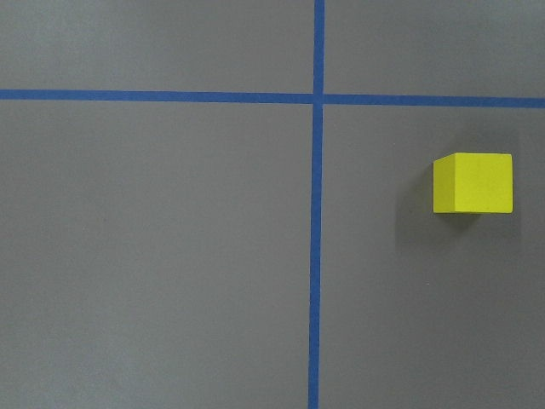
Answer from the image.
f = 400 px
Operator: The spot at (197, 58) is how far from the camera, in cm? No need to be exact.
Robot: 39 cm
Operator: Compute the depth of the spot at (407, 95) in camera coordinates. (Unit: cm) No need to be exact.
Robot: 39 cm
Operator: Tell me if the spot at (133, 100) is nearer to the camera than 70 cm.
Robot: yes
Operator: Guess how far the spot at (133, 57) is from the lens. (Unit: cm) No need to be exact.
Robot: 39 cm
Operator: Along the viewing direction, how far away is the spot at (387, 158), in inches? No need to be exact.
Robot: 15 in
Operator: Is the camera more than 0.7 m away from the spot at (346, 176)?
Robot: no
